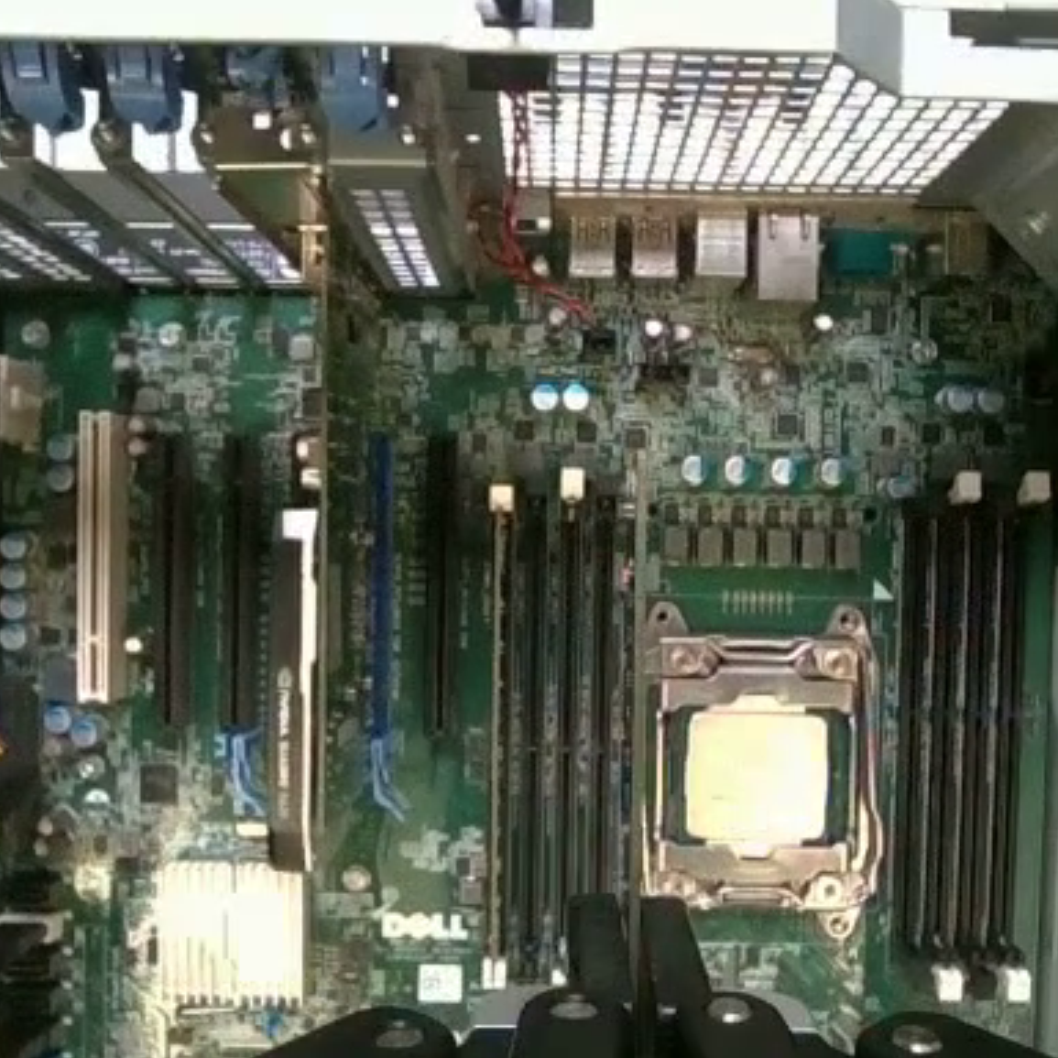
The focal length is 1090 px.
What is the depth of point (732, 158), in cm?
26.6
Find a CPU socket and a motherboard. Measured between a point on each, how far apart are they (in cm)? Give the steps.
CPU socket: at (762, 803), depth ~ 32.6 cm
Motherboard: at (427, 619), depth ~ 32.6 cm
Gap across the image ~ 11.5 cm
Depth gap = 32.6 - 32.6 = 0.0 cm
Distance = sqrt(gap across the image**2 + depth gap**2) = sqrt(11.5**2 + 0.0**2) = 11.5 cm
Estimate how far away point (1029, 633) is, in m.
0.331
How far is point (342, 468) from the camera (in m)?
0.272
